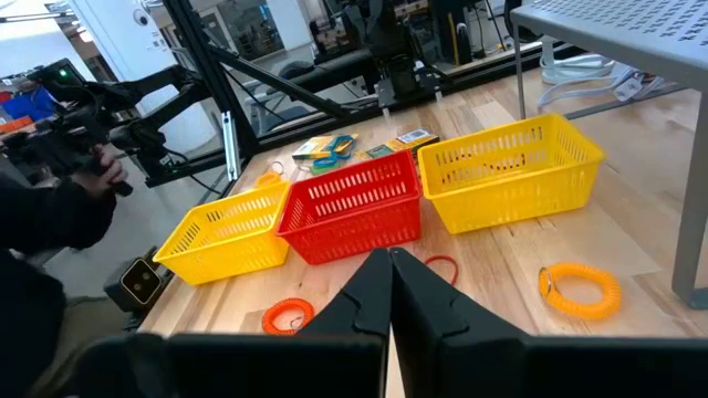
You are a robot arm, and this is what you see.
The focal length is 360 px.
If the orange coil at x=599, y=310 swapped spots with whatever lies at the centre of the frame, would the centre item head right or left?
Right.
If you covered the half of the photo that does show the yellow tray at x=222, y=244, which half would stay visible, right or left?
Right.
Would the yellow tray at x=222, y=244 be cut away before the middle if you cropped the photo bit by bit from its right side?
No.
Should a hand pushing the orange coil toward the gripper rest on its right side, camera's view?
Yes.
